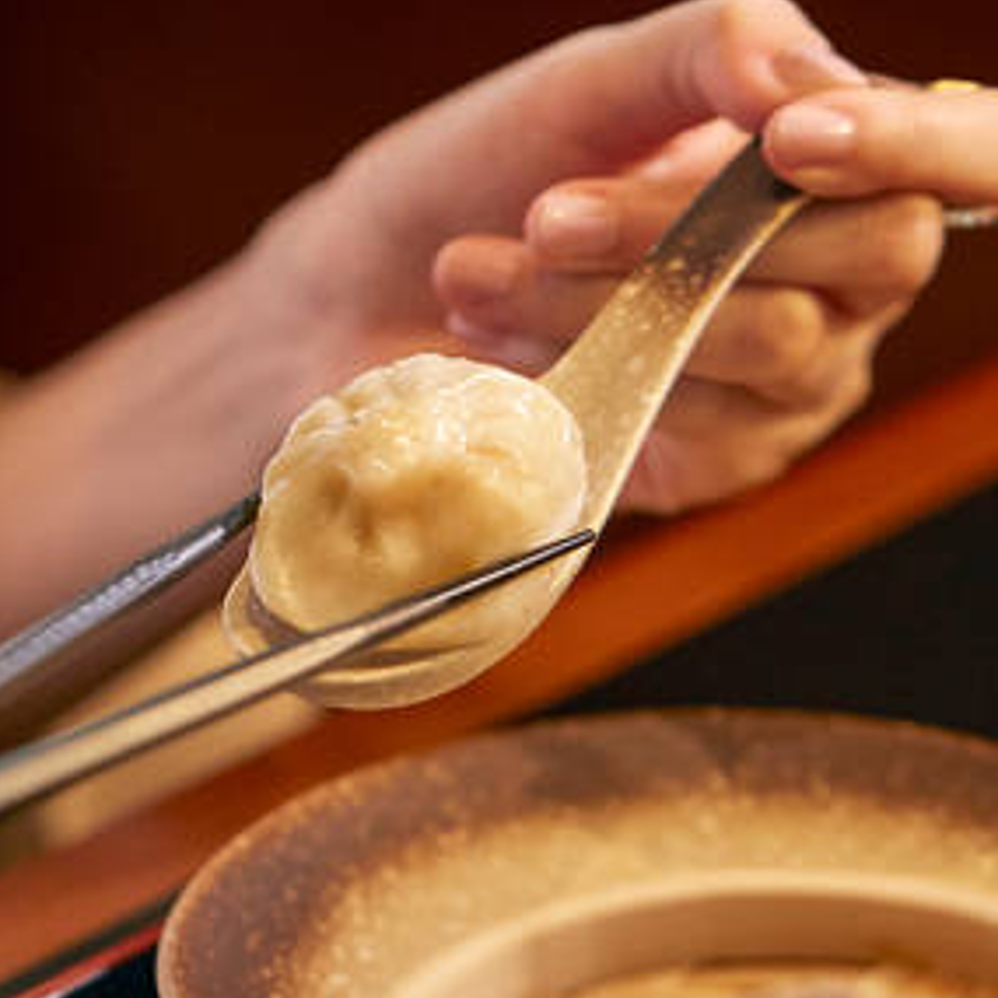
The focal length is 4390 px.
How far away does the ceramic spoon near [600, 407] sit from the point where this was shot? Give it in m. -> Approximately 0.787 meters.
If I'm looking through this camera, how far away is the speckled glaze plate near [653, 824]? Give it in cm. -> It's about 81.0 centimeters away.
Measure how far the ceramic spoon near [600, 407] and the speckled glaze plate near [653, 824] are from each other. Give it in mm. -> It comes to 80 millimeters.
